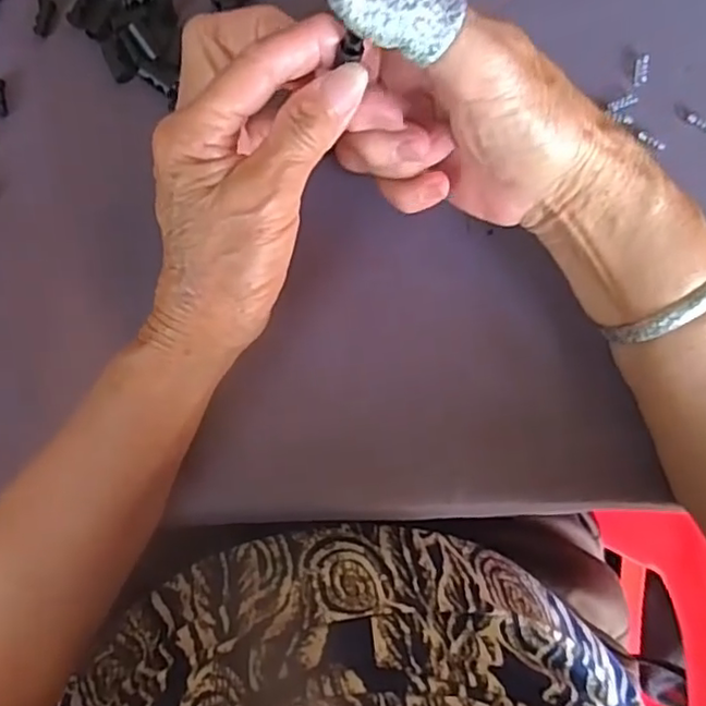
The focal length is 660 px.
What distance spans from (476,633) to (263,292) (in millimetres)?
187

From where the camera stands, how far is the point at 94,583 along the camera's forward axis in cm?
25.6

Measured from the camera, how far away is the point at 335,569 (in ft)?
1.05

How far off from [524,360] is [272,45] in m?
0.18

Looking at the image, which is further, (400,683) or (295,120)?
(400,683)

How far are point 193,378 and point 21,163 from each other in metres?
0.15

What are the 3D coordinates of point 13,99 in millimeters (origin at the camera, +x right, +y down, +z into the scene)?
(-162, -121, 304)

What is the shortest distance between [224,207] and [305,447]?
125 mm

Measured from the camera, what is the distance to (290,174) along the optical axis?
0.24m

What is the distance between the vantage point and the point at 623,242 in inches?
10.65

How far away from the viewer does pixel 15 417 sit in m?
0.30

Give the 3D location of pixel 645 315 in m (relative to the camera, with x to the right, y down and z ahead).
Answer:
(0.114, -0.014, 0.281)

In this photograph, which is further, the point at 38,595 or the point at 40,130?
the point at 40,130

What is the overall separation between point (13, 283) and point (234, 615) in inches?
7.55

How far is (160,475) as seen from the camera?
0.878ft

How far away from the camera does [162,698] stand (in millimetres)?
285

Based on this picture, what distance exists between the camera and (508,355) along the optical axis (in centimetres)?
32.8

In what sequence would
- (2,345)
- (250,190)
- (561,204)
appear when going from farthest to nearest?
(2,345) → (561,204) → (250,190)

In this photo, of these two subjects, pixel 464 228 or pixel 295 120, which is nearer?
pixel 295 120

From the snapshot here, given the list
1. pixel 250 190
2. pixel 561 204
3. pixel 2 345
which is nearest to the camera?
pixel 250 190

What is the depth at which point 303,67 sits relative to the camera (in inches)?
9.59

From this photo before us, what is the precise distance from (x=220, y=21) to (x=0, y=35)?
0.13 m

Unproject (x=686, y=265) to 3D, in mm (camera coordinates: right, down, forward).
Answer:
(123, -32, 269)
